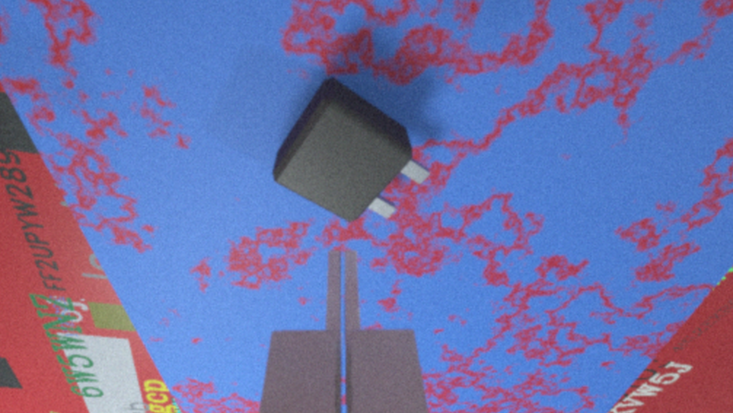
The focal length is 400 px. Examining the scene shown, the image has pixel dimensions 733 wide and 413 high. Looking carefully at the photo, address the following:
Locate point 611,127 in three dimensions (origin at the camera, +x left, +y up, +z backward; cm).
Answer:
(-10.3, 3.3, -17.5)

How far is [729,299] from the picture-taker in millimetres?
251

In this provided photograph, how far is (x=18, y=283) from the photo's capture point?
20.7 centimetres

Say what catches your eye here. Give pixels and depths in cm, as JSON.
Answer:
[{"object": "charger", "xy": [346, 153], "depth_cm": 14.6}]

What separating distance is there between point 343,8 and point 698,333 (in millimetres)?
305

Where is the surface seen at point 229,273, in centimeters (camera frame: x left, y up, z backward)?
(7.6, -3.7, -21.2)

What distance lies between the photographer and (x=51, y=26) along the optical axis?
0.447 feet

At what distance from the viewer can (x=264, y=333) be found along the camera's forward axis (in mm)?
245

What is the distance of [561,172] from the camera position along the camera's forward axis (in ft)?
0.614

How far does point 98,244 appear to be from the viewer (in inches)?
7.64

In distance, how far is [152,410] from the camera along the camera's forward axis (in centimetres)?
29.4

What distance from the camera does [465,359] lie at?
0.274 m
